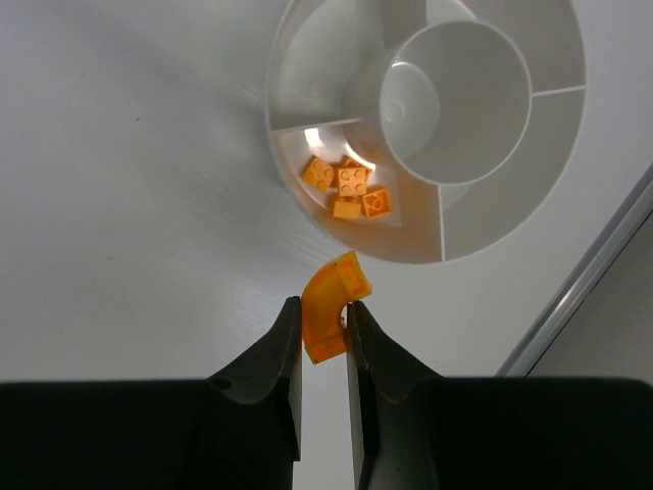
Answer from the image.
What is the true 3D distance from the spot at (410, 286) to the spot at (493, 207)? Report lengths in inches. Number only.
4.4
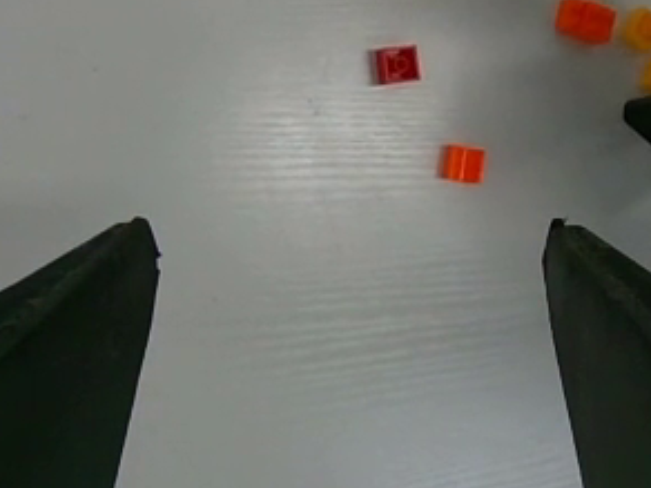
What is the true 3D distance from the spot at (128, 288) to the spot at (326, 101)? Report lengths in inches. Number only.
9.7
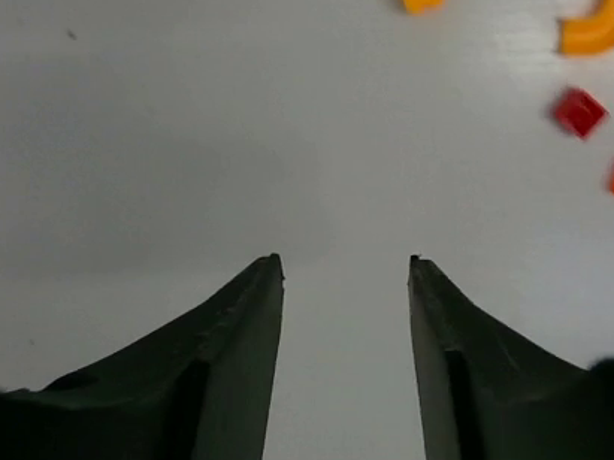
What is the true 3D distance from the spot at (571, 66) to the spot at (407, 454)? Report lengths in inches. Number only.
8.4
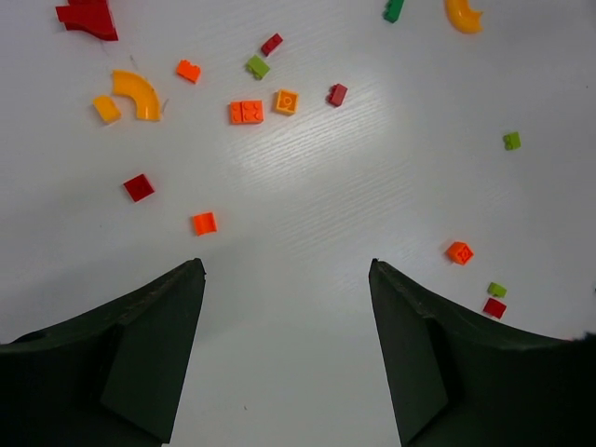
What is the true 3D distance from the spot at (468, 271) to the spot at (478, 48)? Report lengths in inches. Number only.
8.5
